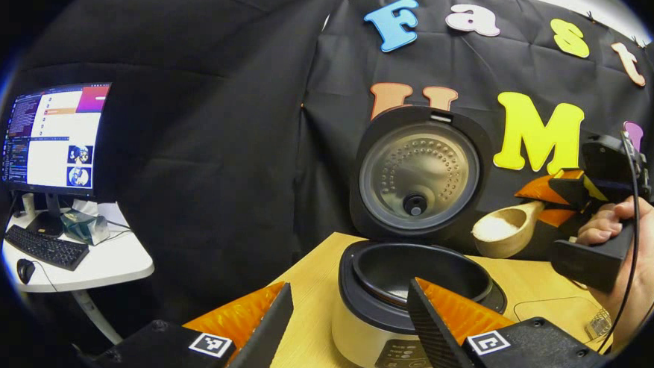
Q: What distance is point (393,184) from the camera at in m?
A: 0.331
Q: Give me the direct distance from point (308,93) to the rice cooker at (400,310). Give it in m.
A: 0.864
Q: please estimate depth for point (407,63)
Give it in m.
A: 0.709
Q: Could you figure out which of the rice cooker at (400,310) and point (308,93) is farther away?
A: point (308,93)
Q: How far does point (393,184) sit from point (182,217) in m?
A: 0.648
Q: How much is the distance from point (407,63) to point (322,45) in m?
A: 0.382
